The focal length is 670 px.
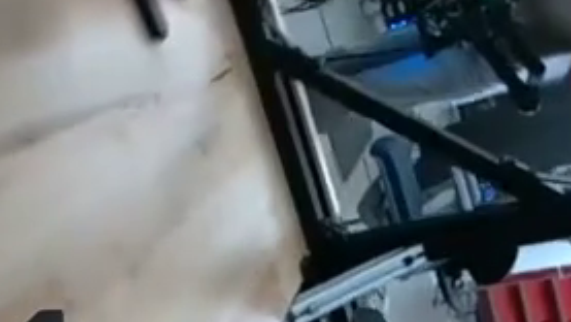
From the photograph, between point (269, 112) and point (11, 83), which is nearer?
point (11, 83)

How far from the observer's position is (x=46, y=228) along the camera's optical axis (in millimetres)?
316

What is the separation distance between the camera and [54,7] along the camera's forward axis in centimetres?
37.4

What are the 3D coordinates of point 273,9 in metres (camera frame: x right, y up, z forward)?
(-0.016, 0.151, 0.702)

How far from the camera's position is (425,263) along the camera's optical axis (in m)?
0.699

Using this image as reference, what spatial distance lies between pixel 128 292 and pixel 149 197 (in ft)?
0.243

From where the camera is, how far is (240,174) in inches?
23.33

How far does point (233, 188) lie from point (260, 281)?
0.272 feet

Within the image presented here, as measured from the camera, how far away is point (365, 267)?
2.229ft

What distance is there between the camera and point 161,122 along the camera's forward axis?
46.9 cm

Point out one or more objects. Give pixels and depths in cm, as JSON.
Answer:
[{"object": "black frame rail", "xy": [299, 164], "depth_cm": 71.0}]

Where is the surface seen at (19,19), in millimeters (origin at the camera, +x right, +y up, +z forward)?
(-139, 75, 339)

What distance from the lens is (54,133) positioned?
342 millimetres

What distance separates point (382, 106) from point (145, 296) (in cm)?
35.5

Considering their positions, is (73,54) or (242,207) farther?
(242,207)

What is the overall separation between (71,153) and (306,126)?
0.419m

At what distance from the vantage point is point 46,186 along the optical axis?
0.324 metres

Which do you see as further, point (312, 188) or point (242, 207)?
point (312, 188)
